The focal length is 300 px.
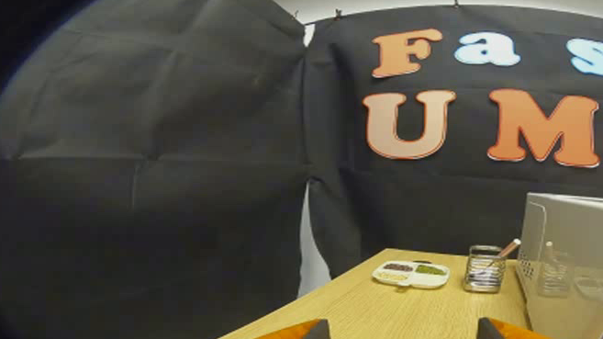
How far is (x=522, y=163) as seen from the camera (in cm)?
71.2

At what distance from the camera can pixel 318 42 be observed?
1207mm

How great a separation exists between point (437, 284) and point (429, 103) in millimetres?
684

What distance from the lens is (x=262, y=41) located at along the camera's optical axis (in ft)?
3.45

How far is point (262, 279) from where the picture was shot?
92.2 cm

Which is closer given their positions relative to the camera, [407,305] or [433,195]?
[407,305]

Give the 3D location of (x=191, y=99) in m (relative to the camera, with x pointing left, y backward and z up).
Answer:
(0.328, -0.788, 0.229)

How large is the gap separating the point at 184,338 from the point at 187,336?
0.01 meters

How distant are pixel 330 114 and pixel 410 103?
12.90 inches

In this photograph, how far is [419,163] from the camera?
90.3 centimetres

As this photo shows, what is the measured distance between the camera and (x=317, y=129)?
1145 mm

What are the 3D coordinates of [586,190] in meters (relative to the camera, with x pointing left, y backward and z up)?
(-0.836, -0.572, -0.037)

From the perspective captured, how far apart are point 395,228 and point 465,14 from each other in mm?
983

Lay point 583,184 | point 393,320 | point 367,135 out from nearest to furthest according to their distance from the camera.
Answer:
point 393,320, point 583,184, point 367,135

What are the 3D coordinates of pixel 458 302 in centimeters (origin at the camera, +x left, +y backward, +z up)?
(-26.8, -41.6, -27.0)

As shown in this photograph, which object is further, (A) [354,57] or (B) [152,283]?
(A) [354,57]

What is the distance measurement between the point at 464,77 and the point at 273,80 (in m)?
0.69

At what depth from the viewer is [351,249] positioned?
1089 millimetres

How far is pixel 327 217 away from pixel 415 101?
581 mm

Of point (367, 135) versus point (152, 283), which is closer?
point (152, 283)

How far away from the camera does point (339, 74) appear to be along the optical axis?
1.18 meters

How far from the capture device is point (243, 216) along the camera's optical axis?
892 mm

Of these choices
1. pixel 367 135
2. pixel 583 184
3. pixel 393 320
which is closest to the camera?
pixel 393 320
